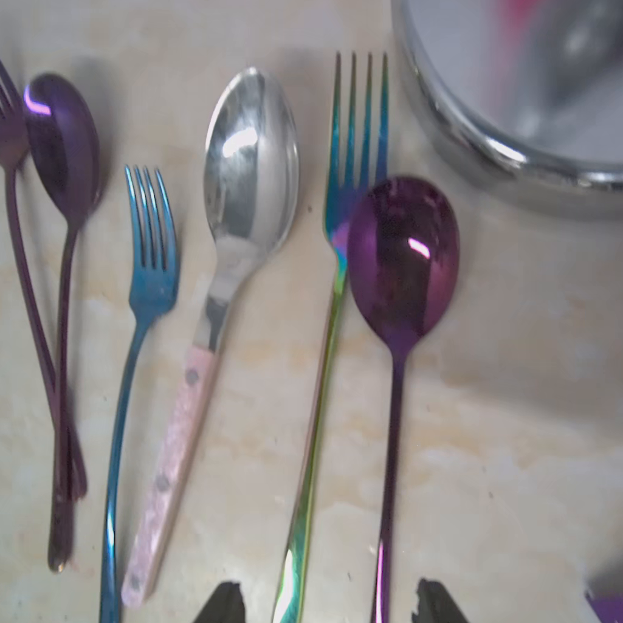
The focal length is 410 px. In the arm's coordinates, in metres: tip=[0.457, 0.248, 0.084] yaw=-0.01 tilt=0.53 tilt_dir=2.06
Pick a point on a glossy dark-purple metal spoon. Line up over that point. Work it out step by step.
Glossy dark-purple metal spoon: at (405, 234)
Spot straight below the gripper: (396, 486)
Error right in the image ≈ 0.005 m
Error up in the image ≈ 0.085 m
Image right, in the arm's axes = (cos(yaw), sin(yaw)) = (cos(-0.01), sin(-0.01)) = (1.000, -0.010)
Image up, in the arm's axes = (-sin(yaw), cos(yaw)) = (0.010, 1.000)
Move = error right × image right + error up × image up = 0.005 × (1.000, -0.010) + 0.085 × (0.010, 1.000) = (0.006, 0.085) m
Goal = tip + move = (0.457, 0.248) + (0.006, 0.085) = (0.463, 0.333) m
Length of the move = √(0.006² + 0.085²) = 0.085 m
Lined up before moving (within 0.02 m)? 0.085 ≥ 0.02, so no
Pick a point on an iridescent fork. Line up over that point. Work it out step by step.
Iridescent fork: at (344, 188)
Spot straight below the gripper: (396, 486)
Error right in the image ≈ -0.021 m
Error up in the image ≈ 0.108 m
Image right, in the arm's axes = (cos(yaw), sin(yaw)) = (cos(-0.01), sin(-0.01)) = (1.000, -0.010)
Image up, in the arm's axes = (-sin(yaw), cos(yaw)) = (0.010, 1.000)
Move = error right × image right + error up × image up = -0.021 × (1.000, -0.010) + 0.108 × (0.010, 1.000) = (-0.020, 0.108) m
Goal = tip + move = (0.457, 0.248) + (-0.020, 0.108) = (0.437, 0.356) m
Length of the move = √((-0.020)² + 0.108²) = 0.110 m
Lined up before moving (within 0.02 m)? 0.110 ≥ 0.02, so no
